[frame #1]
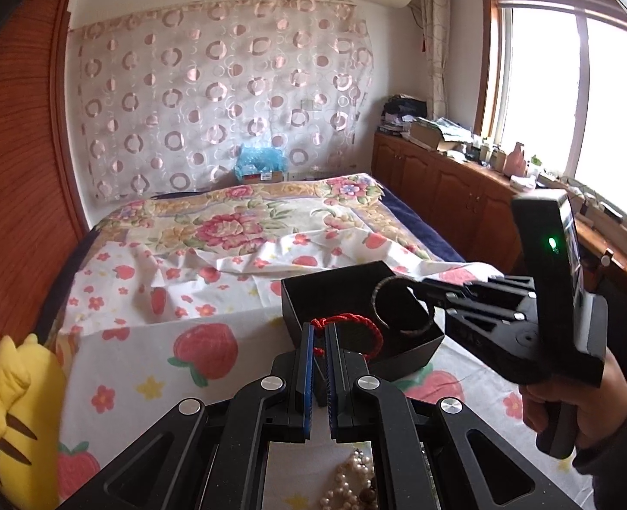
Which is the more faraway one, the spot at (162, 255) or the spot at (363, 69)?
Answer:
The spot at (363, 69).
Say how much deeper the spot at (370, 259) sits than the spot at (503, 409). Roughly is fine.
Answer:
24 inches.
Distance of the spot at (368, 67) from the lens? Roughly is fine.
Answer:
68 inches.
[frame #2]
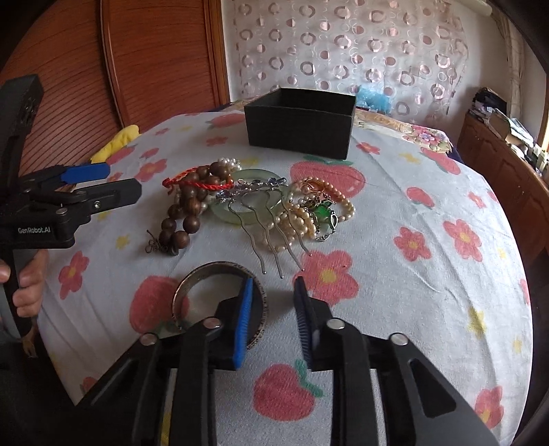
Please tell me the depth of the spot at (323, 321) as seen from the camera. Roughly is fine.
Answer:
3 inches.
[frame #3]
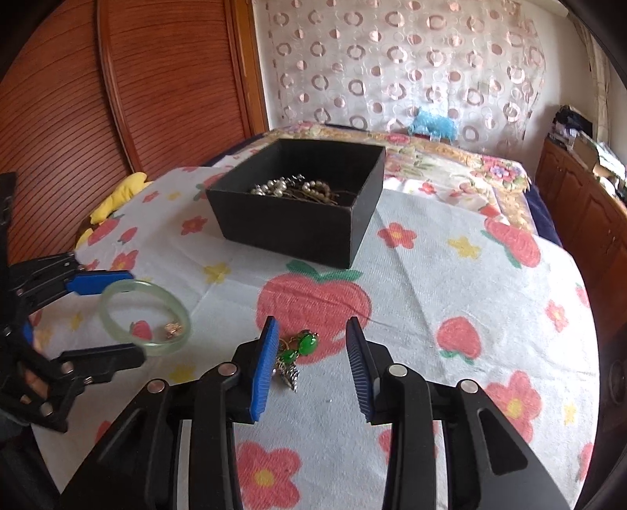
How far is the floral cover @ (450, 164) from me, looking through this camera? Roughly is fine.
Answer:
36 inches.
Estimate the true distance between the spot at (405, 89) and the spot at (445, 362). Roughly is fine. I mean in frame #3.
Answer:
80 inches.
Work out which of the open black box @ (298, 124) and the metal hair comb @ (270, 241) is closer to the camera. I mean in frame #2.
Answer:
The metal hair comb.
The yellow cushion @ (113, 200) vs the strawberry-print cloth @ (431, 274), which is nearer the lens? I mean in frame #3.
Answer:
The strawberry-print cloth.
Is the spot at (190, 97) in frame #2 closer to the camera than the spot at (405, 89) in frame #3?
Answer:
Yes.
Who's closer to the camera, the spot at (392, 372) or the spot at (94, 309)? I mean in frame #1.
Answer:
The spot at (392, 372).
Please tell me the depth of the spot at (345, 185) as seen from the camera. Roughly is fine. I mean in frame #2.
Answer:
8 inches.
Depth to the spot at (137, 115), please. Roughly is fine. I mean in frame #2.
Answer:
28 inches.
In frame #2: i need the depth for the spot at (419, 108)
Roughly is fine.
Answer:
54 inches.
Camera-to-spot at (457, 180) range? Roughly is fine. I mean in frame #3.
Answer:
32 inches.
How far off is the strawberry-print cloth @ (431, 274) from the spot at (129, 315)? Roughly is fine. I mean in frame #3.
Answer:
10 inches.
